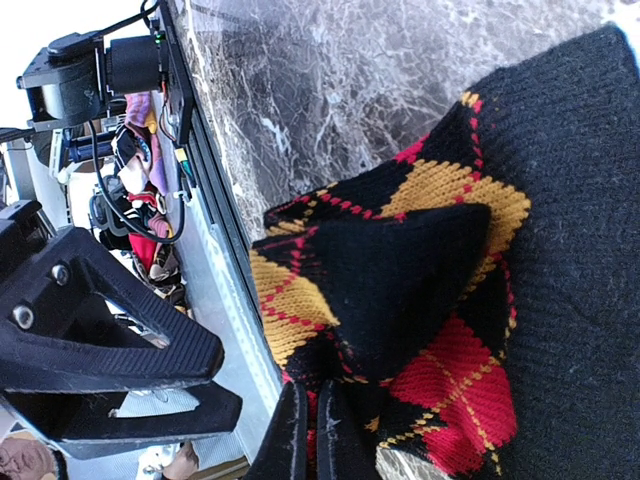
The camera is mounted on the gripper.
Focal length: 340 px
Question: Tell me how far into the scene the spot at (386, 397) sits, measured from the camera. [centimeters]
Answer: about 9.0 centimeters

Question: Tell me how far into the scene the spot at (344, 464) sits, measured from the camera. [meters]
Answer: about 0.064 meters

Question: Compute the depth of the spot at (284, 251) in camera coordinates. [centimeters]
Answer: about 8.3 centimeters

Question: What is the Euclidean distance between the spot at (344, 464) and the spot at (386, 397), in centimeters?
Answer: about 3.0 centimeters

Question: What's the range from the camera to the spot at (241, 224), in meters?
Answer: about 0.228 meters

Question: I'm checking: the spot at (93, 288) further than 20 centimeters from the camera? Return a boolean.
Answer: false

